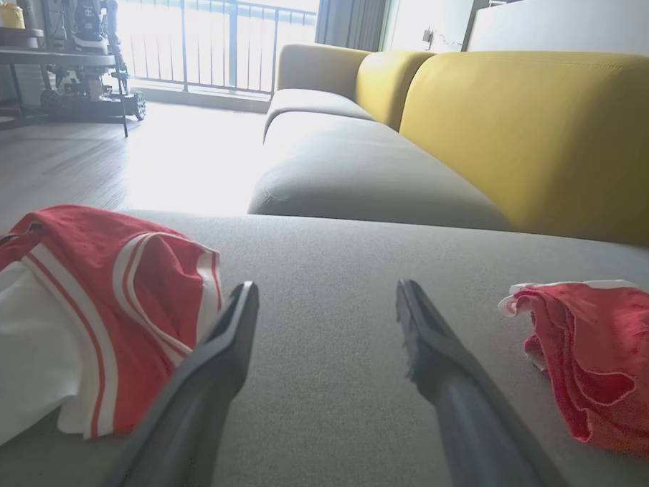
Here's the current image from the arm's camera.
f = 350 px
**Question:** which is nearer, the spot at [313, 121] or the spot at [555, 329]
1. the spot at [313, 121]
2. the spot at [555, 329]
**Answer:** 2

**Question:** closest to cam between the spot at [114, 44] and the spot at [445, 239]?
1. the spot at [114, 44]
2. the spot at [445, 239]
**Answer:** 2

**Question:** Please tell me the depth of the spot at [51, 134] as seen from the camera.
1. 3.71 meters
2. 6.77 meters
3. 12.34 meters
4. 2.04 meters
**Answer:** 4

**Question:** Estimate depth: the spot at [207, 145].
1. 2.19 meters
2. 0.61 meters
3. 1.15 meters
**Answer:** 1

**Question:** The spot at [196, 155]: more than 4 meters from the lens or not?
1. Yes
2. No
**Answer:** 2

